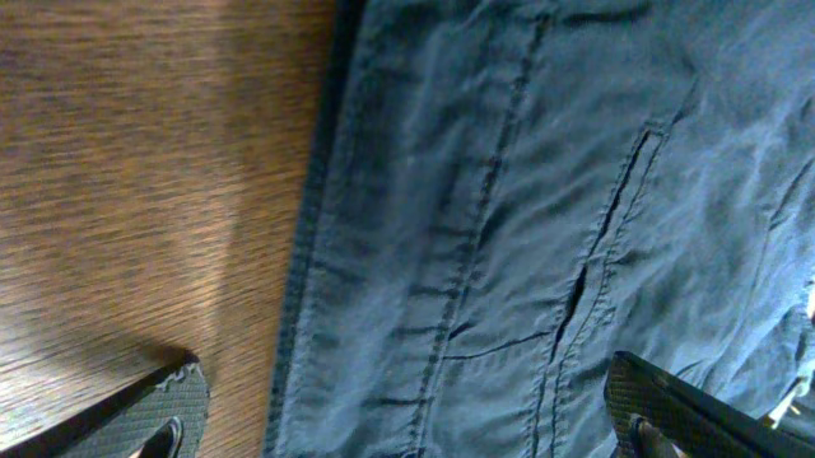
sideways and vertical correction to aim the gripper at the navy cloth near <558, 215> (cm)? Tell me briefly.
Roughly 5.3 cm to the right and 1.3 cm up.
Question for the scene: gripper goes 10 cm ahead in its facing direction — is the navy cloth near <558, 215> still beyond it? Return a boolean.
false
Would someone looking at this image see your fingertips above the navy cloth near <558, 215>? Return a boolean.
False.
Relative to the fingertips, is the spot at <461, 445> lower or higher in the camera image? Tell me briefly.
The spot at <461, 445> is lower in the camera image.
